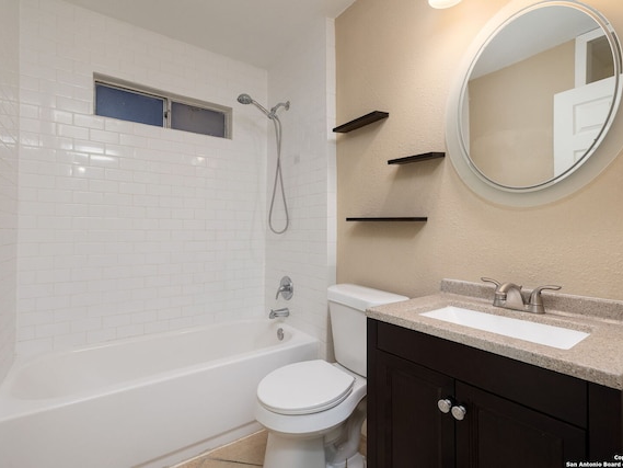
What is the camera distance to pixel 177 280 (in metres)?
2.32

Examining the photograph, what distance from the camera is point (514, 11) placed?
3.99ft

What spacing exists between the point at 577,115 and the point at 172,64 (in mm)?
2416

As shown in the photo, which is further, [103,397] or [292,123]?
[292,123]

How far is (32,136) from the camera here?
1.82 meters

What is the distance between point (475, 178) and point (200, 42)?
214cm

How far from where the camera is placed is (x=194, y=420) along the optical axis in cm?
160

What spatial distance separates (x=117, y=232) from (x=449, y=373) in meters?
2.11

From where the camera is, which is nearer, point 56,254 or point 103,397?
point 103,397

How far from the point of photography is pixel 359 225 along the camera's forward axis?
1.92 m

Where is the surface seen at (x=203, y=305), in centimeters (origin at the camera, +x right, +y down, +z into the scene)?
(-84, 55, 243)

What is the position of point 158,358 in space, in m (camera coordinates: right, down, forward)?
(-1.05, 0.86, 2.15)

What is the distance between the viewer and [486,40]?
1.29 m

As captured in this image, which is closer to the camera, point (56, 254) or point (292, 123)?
point (56, 254)

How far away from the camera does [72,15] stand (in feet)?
6.36

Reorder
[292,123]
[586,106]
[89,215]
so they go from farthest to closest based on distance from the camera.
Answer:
1. [292,123]
2. [89,215]
3. [586,106]

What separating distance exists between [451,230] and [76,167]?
7.22ft

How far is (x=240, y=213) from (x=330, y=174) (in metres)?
0.93

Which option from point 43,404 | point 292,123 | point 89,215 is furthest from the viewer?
point 292,123

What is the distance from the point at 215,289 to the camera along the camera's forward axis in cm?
248

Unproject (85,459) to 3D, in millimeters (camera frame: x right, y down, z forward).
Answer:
(-961, 960, 1333)

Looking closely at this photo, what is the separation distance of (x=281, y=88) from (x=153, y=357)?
2.20 metres

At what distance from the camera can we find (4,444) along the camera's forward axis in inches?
47.7
